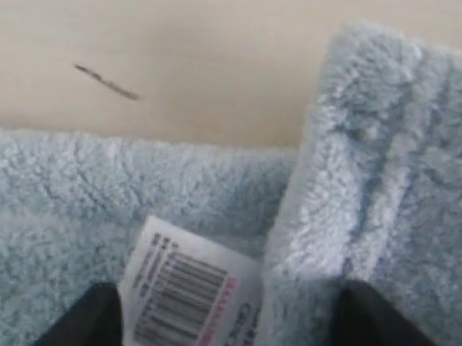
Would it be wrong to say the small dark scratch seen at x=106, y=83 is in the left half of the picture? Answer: No
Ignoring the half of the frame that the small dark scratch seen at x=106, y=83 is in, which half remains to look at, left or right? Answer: Right
